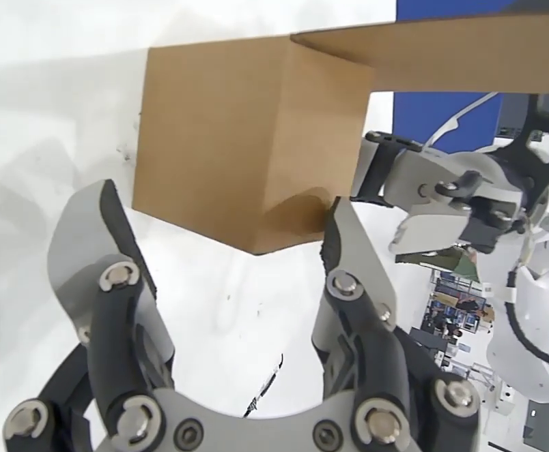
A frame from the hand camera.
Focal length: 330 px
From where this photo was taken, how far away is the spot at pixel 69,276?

84 millimetres from the camera.

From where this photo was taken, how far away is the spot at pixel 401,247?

157 millimetres from the camera.

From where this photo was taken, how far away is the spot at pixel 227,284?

251 millimetres from the camera.

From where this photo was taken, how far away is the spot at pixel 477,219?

170 millimetres from the camera.

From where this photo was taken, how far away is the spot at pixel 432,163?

200 millimetres from the camera.

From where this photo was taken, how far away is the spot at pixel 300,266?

352 millimetres from the camera.

